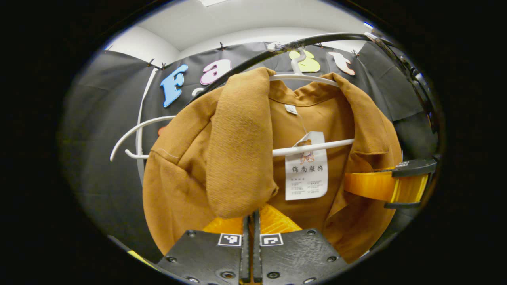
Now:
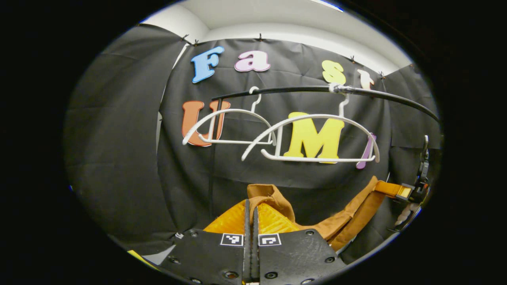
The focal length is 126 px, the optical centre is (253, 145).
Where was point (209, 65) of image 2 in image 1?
[176, 85]
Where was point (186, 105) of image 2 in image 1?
[161, 131]
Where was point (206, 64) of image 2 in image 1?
[173, 85]
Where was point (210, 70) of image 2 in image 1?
[178, 90]
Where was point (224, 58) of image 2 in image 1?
[189, 75]
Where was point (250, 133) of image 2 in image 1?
hidden
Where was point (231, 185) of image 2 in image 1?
hidden
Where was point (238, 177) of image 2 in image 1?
hidden
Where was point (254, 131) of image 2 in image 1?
hidden
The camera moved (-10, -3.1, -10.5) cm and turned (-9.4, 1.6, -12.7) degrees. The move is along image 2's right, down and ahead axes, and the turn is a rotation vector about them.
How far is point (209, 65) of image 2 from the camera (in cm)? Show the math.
In image 1: (176, 85)
Lens distortion: too large to triangulate
Depth ≈ 60.5 cm
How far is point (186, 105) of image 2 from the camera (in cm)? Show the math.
In image 1: (161, 131)
Lens distortion: too large to triangulate
Depth ≈ 63.1 cm
